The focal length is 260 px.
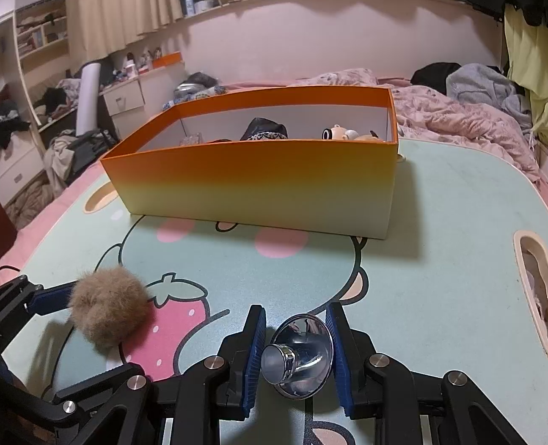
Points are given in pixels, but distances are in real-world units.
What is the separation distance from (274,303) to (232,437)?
77 mm

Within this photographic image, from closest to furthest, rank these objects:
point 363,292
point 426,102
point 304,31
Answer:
point 363,292 < point 426,102 < point 304,31

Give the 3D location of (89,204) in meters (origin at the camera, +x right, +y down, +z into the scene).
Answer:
(-0.259, -0.030, 0.298)

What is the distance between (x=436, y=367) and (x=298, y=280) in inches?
3.61

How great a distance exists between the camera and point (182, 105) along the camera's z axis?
0.279 meters

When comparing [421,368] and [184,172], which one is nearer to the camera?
[421,368]

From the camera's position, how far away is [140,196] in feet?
0.705

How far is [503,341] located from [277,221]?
0.165 meters

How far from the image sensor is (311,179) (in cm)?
14.8

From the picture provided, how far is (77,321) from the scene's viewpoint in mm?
122

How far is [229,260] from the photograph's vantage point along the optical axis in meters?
0.171

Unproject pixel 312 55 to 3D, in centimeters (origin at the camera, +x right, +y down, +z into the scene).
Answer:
(18.5, -89.2, 117.1)

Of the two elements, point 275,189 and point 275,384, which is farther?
point 275,189

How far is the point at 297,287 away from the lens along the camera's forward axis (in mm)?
146

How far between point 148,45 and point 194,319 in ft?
6.547

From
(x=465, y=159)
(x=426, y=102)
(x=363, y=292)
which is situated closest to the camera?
(x=363, y=292)

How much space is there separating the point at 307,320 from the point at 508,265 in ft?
0.476

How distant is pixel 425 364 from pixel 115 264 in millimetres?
230

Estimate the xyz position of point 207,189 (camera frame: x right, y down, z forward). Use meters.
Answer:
(-0.048, -0.024, 0.181)

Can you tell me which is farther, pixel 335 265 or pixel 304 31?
pixel 304 31

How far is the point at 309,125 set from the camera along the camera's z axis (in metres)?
0.249

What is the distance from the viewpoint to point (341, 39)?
1059 mm

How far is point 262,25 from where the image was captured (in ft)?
3.734
